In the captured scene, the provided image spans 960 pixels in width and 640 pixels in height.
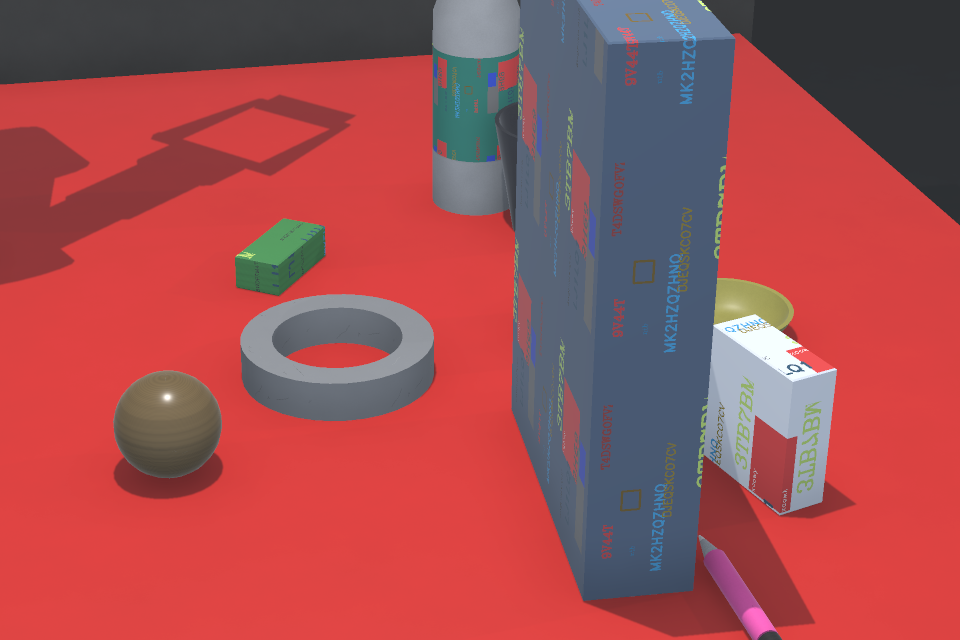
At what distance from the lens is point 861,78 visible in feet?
12.235

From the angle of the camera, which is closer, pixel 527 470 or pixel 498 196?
pixel 527 470

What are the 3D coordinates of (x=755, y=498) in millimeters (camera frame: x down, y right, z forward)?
(94, 145, 991)

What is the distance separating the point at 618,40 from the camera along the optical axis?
78.1 centimetres

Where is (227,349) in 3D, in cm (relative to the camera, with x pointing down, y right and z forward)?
(1.8, -15.2, 113.2)

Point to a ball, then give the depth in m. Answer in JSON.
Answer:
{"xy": [167, 424], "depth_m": 0.968}

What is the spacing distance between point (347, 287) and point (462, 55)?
0.592ft

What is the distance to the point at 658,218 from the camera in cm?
81.9

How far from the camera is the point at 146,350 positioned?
3.707ft

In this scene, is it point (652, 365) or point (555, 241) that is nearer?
point (652, 365)

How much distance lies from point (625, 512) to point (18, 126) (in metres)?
0.749

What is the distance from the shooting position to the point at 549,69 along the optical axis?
0.901m

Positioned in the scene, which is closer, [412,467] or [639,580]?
[639,580]

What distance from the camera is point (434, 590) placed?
2.997 feet

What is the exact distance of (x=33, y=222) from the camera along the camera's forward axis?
50.95 inches

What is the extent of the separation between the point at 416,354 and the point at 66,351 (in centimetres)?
21.7

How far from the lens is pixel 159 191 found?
134.5 cm

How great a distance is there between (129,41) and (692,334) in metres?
0.830
